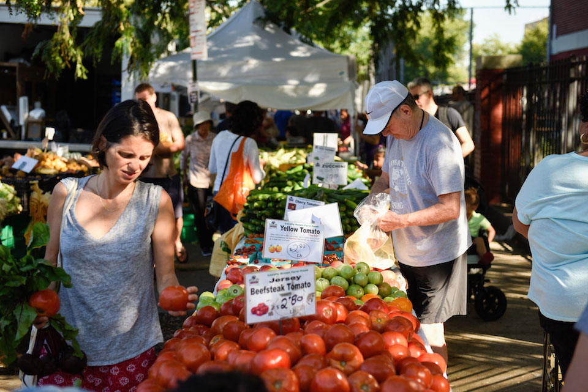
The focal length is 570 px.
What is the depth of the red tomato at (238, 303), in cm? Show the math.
Endpoints: (239, 295), (237, 315)
True span: about 9.2 cm
Span in pixels = sqrt((239 - 237)^2 + (315 - 295)^2) = 20 px
Distance from the camera = focal length * true span / span in pixels = 570 * 9.2 / 20 = 262.2 cm
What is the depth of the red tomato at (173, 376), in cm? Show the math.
Endpoints: (159, 383), (182, 363)
True span: about 10.0 cm
Span in pixels = sqrt((182 - 159)^2 + (383 - 363)^2) = 30 px
Distance from the camera = focal length * true span / span in pixels = 570 * 10.0 / 30 = 190.0 cm
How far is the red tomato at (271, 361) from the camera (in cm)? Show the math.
Endpoints: (251, 364), (289, 356)
True span: about 12.7 cm
Span in pixels = sqrt((289 - 251)^2 + (364 - 356)^2) = 39 px
Distance from the camera = focal length * true span / span in pixels = 570 * 12.7 / 39 = 185.6 cm
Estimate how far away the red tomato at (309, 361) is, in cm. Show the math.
Endpoints: (298, 361), (327, 365)
True span: about 9.6 cm
Span in pixels = sqrt((327 - 298)^2 + (365 - 361)^2) = 29 px
Distance from the camera = focal length * true span / span in pixels = 570 * 9.6 / 29 = 188.7 cm
